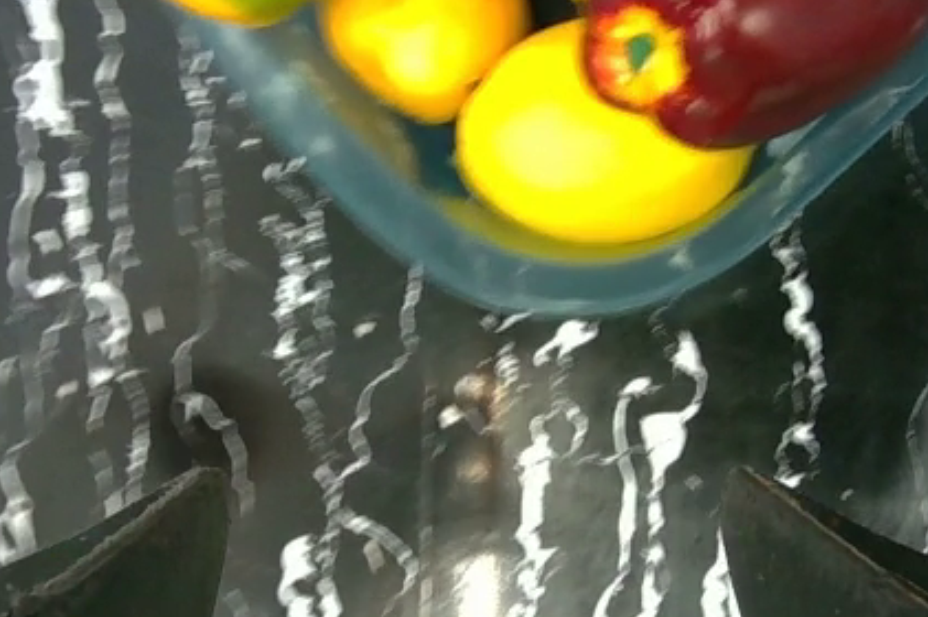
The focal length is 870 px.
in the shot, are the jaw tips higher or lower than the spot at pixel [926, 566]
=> In the shot, the jaw tips appear higher than the spot at pixel [926, 566].
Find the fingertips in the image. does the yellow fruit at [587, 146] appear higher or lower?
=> In the image, the yellow fruit at [587, 146] appears higher than the fingertips.
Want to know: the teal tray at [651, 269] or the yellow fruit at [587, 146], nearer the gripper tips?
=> The closer one is the teal tray.
